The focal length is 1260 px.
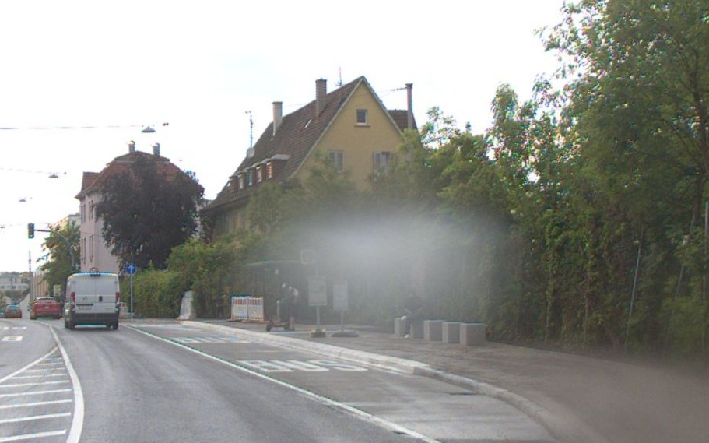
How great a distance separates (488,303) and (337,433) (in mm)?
21182

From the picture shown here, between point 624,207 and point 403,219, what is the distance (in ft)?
62.3

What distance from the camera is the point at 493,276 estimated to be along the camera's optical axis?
112 feet

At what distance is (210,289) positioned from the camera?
66593mm

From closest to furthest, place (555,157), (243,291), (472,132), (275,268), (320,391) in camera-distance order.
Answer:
(320,391)
(555,157)
(472,132)
(275,268)
(243,291)

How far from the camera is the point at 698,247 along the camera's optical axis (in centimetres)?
1921

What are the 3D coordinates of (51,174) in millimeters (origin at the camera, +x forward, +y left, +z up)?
(60262, 14683, 2157)

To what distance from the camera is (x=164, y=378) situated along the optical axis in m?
21.7

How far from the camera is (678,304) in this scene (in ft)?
71.6

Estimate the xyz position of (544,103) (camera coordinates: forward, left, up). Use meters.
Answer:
(30.71, -4.54, 2.68)

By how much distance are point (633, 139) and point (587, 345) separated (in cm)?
557

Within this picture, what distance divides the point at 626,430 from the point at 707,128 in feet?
34.7

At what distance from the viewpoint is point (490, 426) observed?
1424cm

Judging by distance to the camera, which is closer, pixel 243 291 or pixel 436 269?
pixel 436 269

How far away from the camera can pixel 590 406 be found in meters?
15.3

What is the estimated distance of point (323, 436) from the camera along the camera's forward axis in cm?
1310

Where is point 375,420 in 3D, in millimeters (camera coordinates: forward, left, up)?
(15065, -249, -2277)

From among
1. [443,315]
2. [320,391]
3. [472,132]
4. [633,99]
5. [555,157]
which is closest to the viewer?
[320,391]

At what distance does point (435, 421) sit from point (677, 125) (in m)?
10.2

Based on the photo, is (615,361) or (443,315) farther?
(443,315)

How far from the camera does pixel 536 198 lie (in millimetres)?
30781

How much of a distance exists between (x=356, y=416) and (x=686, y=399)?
406 cm

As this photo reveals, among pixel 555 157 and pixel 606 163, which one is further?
pixel 555 157
